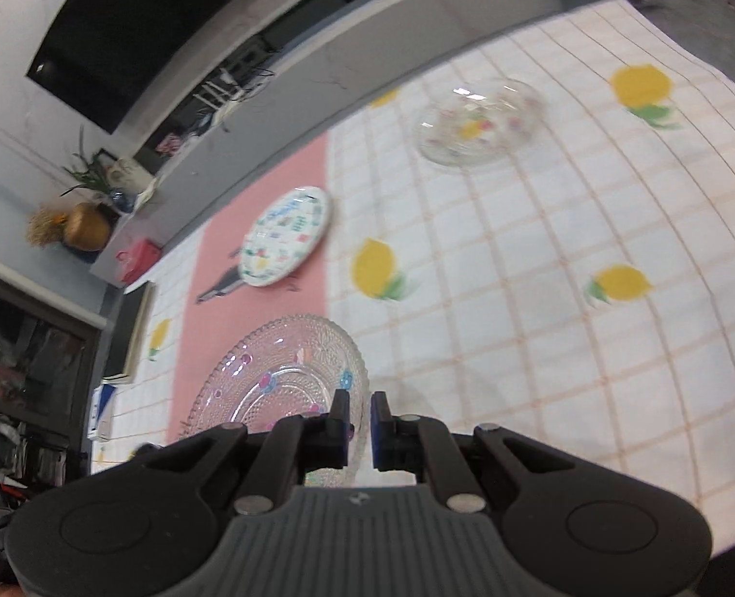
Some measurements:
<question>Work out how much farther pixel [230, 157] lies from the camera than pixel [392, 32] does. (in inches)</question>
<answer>16.2in</answer>
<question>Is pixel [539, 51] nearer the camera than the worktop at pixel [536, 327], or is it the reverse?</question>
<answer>The worktop at pixel [536, 327]</answer>
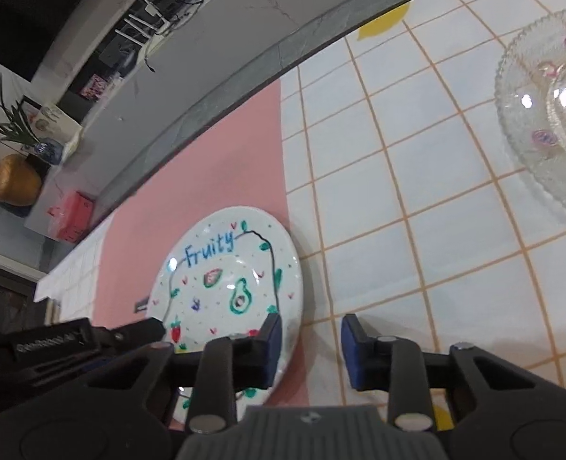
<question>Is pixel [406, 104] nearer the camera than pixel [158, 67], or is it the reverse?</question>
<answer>Pixel [406, 104]</answer>
